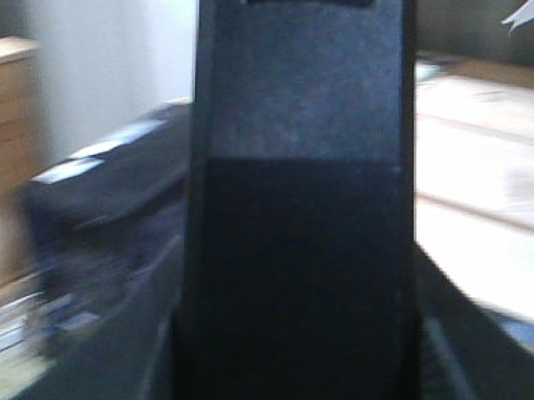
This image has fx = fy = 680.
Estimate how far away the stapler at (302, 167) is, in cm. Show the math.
Actual size ≈ 3.0 cm
Endpoints: (191, 166), (413, 168)
Apparent size = √((413 - 191)² + (168 - 166)²) = 222 px
Depth = focal length · actual size / apparent size = 680 · 3.0 / 222 = 9.2 cm
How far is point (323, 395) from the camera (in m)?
0.088
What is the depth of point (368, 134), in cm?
9.4
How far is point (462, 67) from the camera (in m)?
1.281
